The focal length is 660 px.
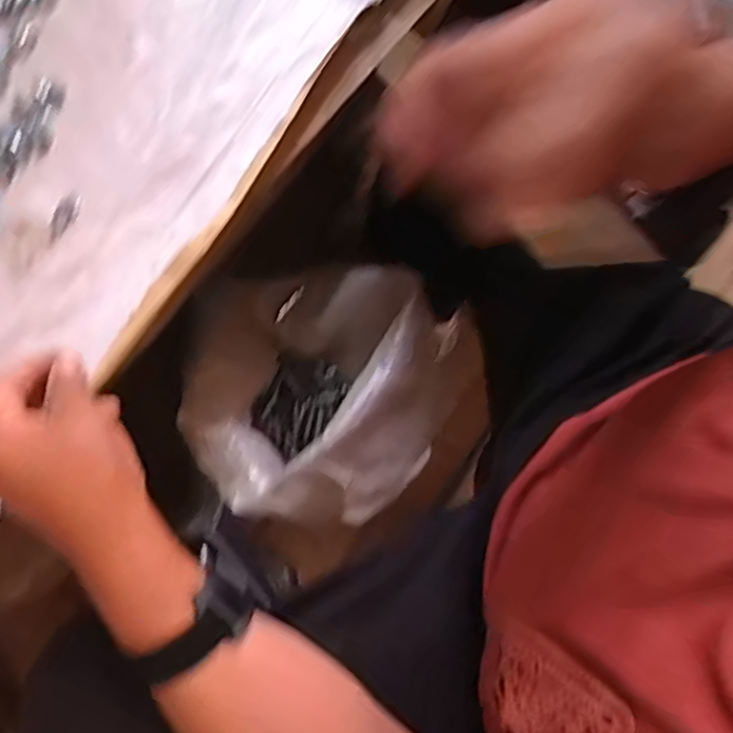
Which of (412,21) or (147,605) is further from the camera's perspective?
(412,21)

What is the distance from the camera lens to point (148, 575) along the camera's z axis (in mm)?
331

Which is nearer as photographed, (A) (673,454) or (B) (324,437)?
(A) (673,454)

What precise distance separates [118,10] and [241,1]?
102 mm

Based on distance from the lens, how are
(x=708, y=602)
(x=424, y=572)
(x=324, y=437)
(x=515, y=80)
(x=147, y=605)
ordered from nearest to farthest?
1. (x=515, y=80)
2. (x=708, y=602)
3. (x=147, y=605)
4. (x=424, y=572)
5. (x=324, y=437)

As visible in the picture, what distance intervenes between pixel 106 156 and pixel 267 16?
17.0 centimetres

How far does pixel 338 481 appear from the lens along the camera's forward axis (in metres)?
0.569

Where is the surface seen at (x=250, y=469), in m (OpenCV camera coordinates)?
(-0.100, 0.089, 0.573)

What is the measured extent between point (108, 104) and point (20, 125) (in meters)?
0.067

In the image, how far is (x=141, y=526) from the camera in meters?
0.338

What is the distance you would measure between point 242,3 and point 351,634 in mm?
489

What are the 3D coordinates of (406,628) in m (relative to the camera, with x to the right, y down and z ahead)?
(0.027, 0.180, 0.454)

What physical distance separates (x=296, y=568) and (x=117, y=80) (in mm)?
601

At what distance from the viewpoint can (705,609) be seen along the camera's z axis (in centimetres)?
26.7

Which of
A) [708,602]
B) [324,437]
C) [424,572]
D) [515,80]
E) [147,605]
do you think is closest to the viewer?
[515,80]

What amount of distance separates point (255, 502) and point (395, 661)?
180mm

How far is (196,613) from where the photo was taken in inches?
13.30

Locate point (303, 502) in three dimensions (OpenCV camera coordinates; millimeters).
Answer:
(-52, 112, 547)

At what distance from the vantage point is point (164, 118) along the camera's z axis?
1.705ft

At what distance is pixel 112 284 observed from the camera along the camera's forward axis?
481 mm

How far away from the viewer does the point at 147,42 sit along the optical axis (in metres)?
0.538

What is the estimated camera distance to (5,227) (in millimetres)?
487
